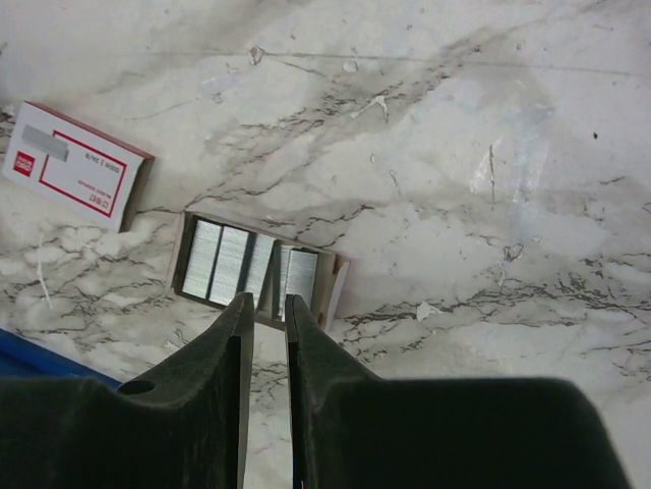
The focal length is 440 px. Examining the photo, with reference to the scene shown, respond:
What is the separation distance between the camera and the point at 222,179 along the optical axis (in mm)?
201

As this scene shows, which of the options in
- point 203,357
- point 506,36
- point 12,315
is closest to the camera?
point 203,357

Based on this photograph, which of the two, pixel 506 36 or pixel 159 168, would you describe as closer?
pixel 506 36

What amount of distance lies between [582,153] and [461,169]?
4.5 cm

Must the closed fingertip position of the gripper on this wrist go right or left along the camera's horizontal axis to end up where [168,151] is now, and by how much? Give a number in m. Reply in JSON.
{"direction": "left", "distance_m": 0.056}

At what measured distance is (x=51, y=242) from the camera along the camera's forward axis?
216 millimetres

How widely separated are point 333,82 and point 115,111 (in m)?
0.104

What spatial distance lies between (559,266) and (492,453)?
0.177 m

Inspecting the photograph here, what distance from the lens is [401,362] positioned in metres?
0.201

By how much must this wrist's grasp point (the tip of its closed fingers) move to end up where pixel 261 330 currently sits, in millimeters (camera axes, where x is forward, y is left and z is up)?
(58, 12, -21)

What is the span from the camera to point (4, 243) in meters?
0.220

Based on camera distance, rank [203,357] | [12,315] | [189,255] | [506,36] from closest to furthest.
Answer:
1. [203,357]
2. [506,36]
3. [189,255]
4. [12,315]

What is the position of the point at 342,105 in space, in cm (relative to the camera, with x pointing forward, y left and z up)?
(19.0, -0.7, 5.9)

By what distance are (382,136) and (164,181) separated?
0.103 meters

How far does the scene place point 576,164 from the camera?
182 mm

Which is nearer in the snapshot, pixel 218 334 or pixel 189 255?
pixel 218 334

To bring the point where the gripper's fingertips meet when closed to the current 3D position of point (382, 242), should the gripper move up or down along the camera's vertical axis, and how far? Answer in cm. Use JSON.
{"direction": "up", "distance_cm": 2.0}

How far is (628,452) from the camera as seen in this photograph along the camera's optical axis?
0.636 ft

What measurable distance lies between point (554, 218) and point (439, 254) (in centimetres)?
4.7

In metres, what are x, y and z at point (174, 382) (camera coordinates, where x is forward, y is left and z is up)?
(0.073, 0.026, -0.024)

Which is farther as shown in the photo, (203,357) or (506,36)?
(506,36)

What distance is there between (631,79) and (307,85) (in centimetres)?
12.4

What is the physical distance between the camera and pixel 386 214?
0.635 feet

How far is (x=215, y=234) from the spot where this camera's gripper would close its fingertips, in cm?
6.3

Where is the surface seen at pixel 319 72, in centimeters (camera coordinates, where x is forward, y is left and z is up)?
(18.9, 0.3, 7.3)

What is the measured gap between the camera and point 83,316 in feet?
0.720

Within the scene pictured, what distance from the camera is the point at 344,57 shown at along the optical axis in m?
0.187
